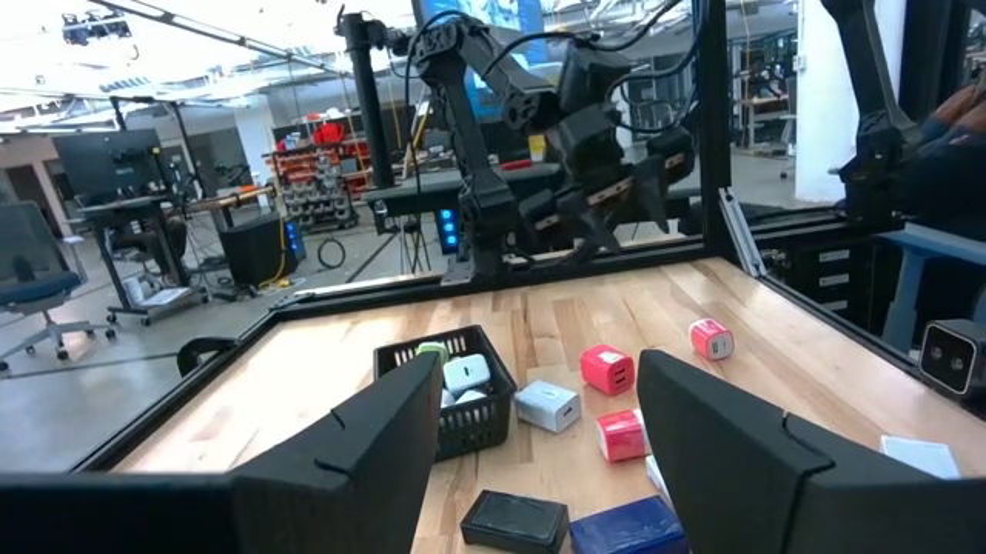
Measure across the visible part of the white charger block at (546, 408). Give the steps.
Actual size: about 3.7 cm
Opposite edges: (540, 425), (555, 385)
Size in the image = sqrt((555 - 540)^2 + (425 - 385)^2) = 43 px
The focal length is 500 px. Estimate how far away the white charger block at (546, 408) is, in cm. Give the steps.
Depth = focal length * actual size / size in the image = 500 * 3.7 / 43 = 43.0 cm
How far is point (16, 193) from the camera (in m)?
3.780
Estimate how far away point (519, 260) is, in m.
0.803
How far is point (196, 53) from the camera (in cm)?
420.7
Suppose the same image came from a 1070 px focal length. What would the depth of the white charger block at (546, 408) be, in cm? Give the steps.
Depth = focal length * actual size / size in the image = 1070 * 3.7 / 43 = 92.1 cm
